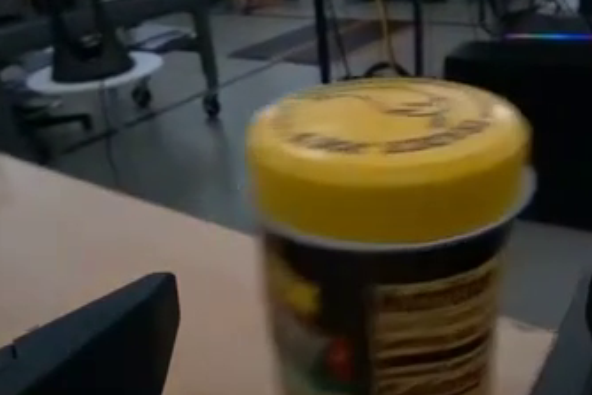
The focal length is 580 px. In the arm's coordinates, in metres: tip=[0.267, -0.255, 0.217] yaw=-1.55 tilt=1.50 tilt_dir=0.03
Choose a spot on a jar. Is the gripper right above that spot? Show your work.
Jar: pixel (387, 286)
Spot straight below the gripper: (382, 296)
Gap right in the image ≈ 0.000 m
Gap up in the image ≈ -0.014 m
Image right, in the arm's axes = (cos(yaw), sin(yaw)) = (cos(-1.55), sin(-1.55)) = (0.021, -1.000)
Image up, in the arm's axes = (-sin(yaw), cos(yaw)) = (1.000, 0.021)
Move = gap right · image right + gap up · image up = 0.000 · (0.021, -1.000) + (-0.014) · (1.000, 0.021) = (-0.014, 0.000) m
Target = tip + move = (0.267, -0.255) + (-0.014, 0.000) = (0.253, -0.255) m
Length of the move = √((-0.014)² + 0.000²) = 0.014 m
Lined up (within 0.02 m)? 0.014 < 0.02, so yes
